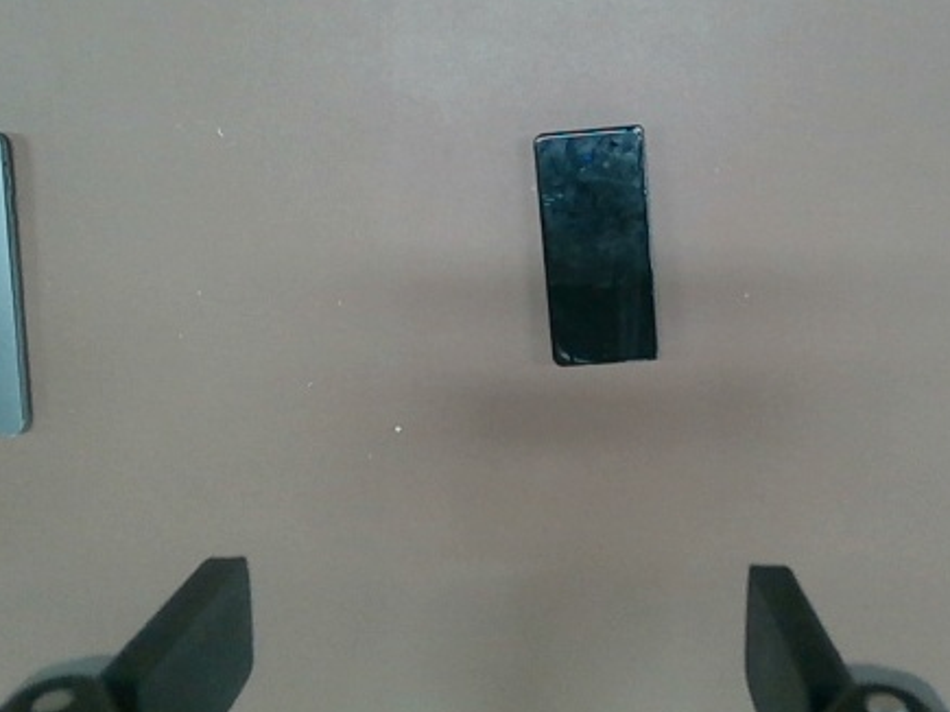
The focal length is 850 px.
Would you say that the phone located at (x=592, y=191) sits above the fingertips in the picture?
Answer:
yes
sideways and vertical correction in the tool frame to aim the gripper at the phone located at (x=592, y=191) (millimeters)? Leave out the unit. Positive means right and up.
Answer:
(+35, +70)
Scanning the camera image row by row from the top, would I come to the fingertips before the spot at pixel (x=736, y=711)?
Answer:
yes
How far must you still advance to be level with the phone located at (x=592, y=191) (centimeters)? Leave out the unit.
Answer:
40.3
